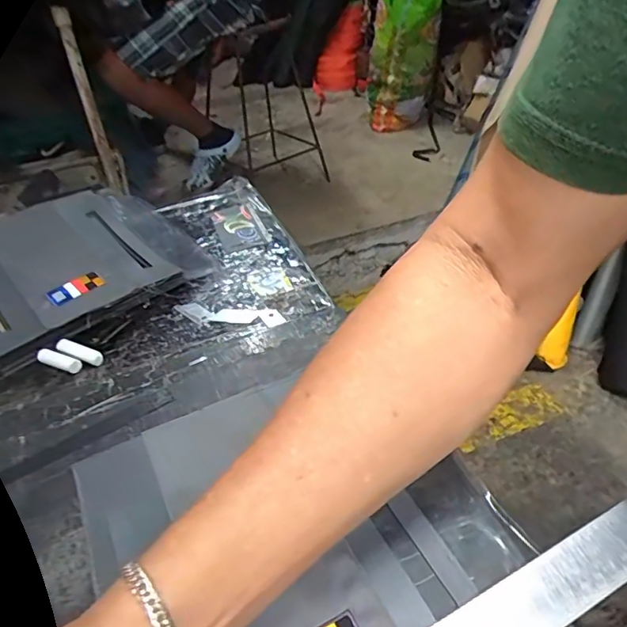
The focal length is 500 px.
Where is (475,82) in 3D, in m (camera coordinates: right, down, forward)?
(0.712, -1.015, 2.218)

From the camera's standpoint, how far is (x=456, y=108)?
7.715 feet

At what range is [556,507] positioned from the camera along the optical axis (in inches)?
47.45

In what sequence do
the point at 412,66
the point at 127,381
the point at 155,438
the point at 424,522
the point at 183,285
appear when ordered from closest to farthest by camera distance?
the point at 424,522 < the point at 155,438 < the point at 127,381 < the point at 183,285 < the point at 412,66

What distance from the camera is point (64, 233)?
58.0 centimetres

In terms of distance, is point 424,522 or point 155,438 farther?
point 155,438

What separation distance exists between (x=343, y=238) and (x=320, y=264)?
4.79 inches

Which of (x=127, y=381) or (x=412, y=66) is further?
(x=412, y=66)

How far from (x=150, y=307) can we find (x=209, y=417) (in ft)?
0.60

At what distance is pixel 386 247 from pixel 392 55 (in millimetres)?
999

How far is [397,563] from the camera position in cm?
27.3

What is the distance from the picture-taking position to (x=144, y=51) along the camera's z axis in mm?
1825

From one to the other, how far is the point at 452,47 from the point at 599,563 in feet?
7.98

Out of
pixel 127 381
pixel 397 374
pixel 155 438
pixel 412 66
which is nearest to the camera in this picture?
pixel 397 374

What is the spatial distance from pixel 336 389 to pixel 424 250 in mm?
86

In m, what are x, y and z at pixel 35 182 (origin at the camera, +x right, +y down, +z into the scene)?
(-0.941, -0.443, 1.707)

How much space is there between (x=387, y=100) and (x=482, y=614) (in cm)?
243.4

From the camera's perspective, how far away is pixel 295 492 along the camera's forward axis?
213 millimetres

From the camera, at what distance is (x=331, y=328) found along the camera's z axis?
419 mm

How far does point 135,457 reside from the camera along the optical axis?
33.1 cm

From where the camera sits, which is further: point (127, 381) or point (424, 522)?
point (127, 381)

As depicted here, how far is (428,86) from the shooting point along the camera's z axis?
2.32m

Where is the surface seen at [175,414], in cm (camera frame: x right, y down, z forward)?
(-9.9, 7.2, 36.1)
